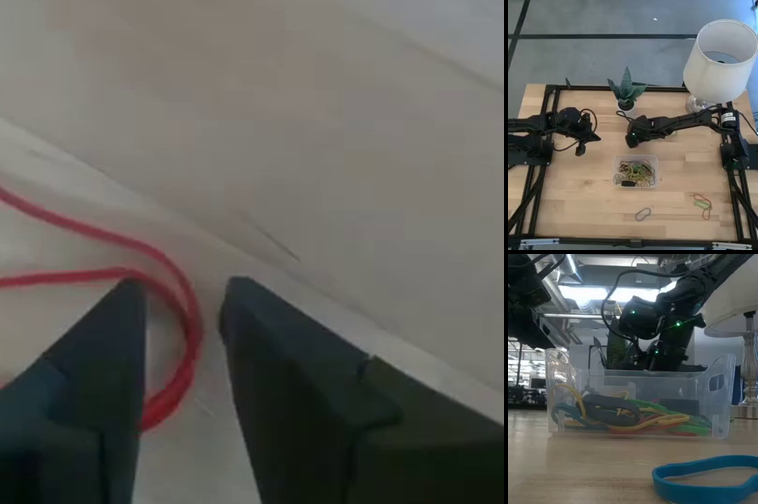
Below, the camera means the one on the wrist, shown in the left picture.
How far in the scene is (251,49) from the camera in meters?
0.103

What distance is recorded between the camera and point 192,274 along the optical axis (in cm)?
10.3

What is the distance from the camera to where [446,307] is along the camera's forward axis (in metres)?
0.108

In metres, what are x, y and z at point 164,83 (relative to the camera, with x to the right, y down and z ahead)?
(-0.015, -0.029, 0.101)

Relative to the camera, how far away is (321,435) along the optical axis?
0.242ft

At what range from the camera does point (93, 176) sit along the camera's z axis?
0.330 ft

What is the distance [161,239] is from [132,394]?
0.030 m

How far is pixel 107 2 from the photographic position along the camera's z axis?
0.327 feet

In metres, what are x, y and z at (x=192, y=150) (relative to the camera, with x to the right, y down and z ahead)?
(-0.010, -0.017, 0.102)

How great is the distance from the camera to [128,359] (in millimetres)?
77

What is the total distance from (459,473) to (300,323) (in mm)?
40

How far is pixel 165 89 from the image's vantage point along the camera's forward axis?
0.101 meters

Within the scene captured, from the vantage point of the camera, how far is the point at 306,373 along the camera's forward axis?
7.7 centimetres

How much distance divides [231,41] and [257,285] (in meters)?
0.041

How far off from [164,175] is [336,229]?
3.0 centimetres

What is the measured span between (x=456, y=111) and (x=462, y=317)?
0.034 metres

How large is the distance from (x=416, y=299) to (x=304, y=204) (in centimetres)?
2.4

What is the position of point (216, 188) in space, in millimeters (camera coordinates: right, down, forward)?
(-6, -11, 103)
